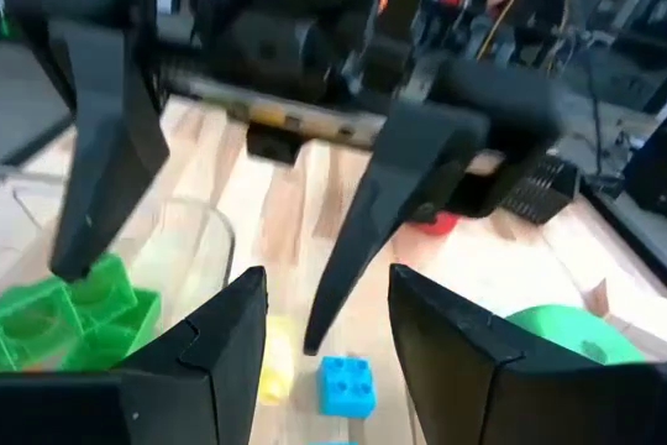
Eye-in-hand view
the blue brick near 345,383 aperture needed ... 4 cm
the blue brick near 345,383 depth (from camera) ... 26 cm
the yellow brick near 273,359 camera distance ... 28 cm
